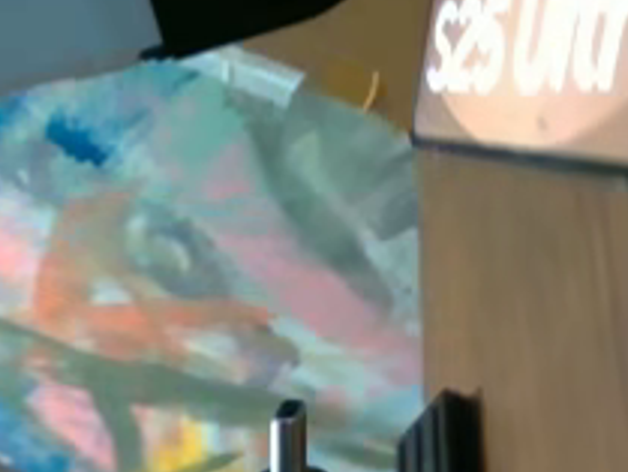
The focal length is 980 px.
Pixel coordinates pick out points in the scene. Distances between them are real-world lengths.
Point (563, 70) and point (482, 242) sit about 53.3 cm from each other.
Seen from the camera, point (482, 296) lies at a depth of 60.1 cm.
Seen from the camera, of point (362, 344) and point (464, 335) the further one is point (362, 344).
